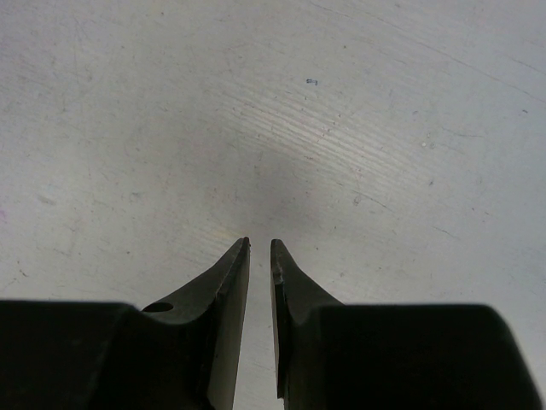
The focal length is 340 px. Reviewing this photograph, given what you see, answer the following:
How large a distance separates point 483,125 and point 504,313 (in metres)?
0.124

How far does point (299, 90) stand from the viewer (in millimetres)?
201

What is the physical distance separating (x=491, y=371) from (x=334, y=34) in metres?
0.203

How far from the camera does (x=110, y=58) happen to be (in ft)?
0.657

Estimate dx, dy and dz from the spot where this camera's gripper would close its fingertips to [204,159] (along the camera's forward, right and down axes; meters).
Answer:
(0.059, -0.037, -0.048)

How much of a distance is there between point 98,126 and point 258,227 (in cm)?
11.8

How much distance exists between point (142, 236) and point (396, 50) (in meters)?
0.195

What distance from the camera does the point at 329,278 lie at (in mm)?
219

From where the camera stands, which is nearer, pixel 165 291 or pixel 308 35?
pixel 308 35

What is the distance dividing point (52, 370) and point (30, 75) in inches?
9.31

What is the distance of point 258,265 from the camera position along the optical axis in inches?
8.59

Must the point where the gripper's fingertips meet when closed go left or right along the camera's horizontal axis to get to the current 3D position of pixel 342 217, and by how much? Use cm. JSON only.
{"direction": "right", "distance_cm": 5.0}

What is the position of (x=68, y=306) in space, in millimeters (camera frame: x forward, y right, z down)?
(35, -21, 10)

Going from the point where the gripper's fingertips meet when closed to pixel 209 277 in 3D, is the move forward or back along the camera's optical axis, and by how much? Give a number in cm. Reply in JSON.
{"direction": "back", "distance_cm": 5.0}

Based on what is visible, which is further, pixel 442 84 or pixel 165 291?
pixel 165 291

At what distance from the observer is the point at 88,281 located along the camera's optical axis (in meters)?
0.223

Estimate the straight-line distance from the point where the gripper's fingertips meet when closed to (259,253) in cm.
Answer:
6.9

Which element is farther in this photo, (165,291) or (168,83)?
(165,291)

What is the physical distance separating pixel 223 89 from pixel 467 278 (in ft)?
0.646

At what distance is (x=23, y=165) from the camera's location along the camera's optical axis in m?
0.212

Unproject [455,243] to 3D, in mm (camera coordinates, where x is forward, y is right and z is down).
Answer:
(213, 117, 22)

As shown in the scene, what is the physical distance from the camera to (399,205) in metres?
0.210

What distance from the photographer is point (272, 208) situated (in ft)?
0.697

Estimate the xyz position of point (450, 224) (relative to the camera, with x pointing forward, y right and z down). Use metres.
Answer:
(0.211, 0.113, 0.009)

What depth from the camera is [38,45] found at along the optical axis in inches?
7.88
